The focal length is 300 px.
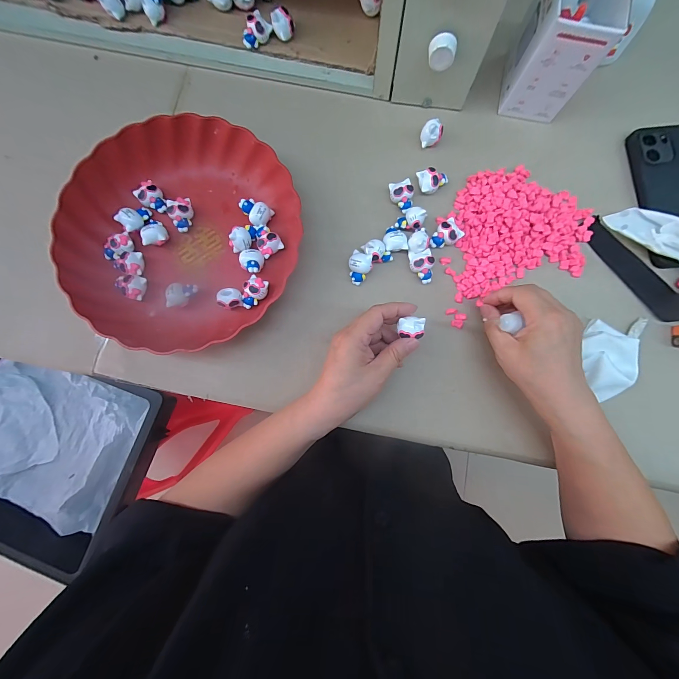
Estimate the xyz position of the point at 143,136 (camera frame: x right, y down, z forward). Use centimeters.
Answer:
(-21.0, -21.8, 32.1)

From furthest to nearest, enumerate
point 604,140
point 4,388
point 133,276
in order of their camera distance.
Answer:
point 4,388 → point 604,140 → point 133,276

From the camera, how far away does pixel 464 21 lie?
27.3cm

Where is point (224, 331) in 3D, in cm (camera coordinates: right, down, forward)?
(-12.3, -0.8, 32.0)

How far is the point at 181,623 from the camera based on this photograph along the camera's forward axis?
158 millimetres

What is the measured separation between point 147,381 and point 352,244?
27.1cm

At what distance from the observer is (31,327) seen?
0.378m

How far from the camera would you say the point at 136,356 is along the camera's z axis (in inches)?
12.63

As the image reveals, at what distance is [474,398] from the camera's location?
1.043 feet

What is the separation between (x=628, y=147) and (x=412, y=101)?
0.258 m

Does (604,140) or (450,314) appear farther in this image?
(604,140)

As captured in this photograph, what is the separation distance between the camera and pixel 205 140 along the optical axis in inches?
13.00

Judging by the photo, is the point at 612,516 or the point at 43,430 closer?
the point at 612,516

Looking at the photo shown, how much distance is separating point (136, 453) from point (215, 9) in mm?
630

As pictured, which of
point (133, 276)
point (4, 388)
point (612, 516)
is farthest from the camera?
point (4, 388)

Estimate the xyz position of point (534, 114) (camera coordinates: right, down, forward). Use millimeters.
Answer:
(228, -263, 350)

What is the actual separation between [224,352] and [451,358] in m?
0.242

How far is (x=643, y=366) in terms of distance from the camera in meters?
0.316

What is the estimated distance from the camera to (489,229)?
1.079ft

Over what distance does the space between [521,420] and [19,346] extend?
1.911ft

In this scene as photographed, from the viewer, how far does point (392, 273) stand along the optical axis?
0.336m

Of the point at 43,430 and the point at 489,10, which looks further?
the point at 43,430

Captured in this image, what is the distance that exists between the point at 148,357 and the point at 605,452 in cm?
43.7
